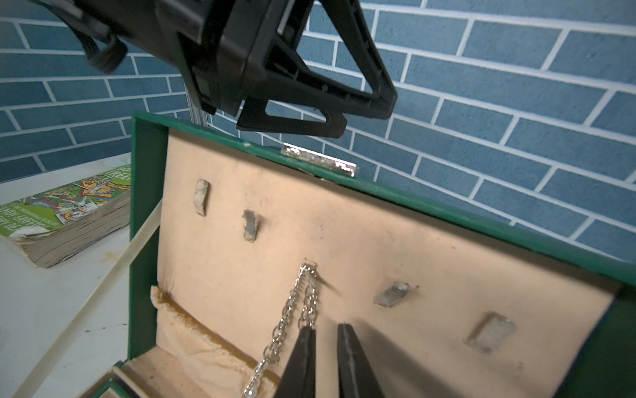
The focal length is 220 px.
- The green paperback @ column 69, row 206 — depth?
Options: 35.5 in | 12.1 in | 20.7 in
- 12.1 in
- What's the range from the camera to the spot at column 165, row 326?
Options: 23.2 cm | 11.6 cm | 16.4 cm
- 16.4 cm
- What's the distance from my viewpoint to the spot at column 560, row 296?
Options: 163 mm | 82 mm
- 82 mm
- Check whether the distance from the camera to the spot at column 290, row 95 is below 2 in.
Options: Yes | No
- No
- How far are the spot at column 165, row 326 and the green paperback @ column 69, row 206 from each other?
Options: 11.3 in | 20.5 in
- 11.3 in
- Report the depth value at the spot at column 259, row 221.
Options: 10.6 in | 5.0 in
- 5.0 in
